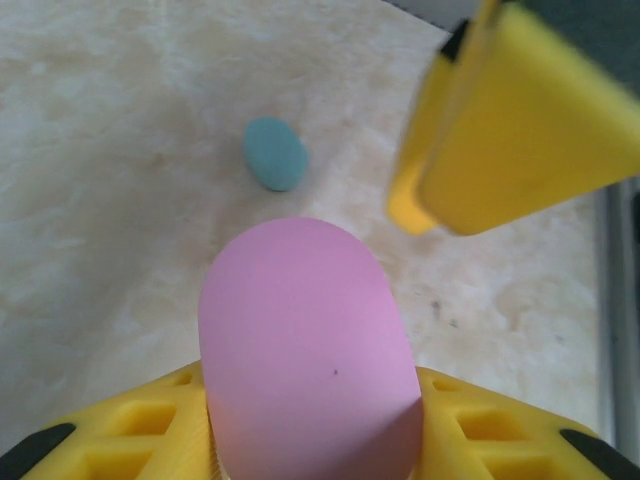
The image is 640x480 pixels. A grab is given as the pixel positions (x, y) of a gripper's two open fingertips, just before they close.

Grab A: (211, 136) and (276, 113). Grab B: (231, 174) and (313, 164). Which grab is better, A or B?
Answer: B

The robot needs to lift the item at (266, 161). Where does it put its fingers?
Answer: [[233, 143], [307, 188]]

